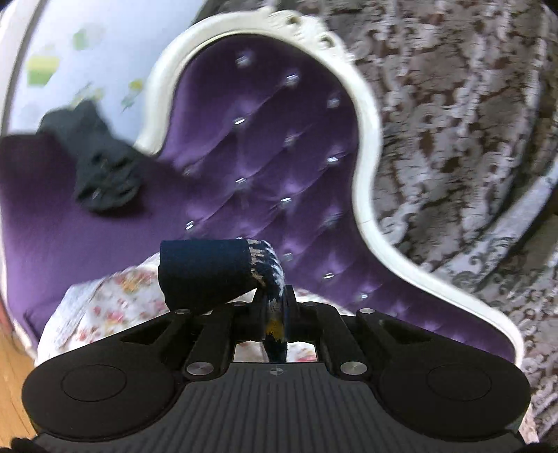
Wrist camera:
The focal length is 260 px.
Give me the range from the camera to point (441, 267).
I'd estimate 0.515 m.
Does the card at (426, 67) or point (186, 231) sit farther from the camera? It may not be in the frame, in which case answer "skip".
skip
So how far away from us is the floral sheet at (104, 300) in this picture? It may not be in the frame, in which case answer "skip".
Approximately 0.281 m.
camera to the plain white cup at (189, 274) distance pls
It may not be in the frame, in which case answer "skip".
skip
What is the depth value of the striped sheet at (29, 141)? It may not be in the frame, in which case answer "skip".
skip
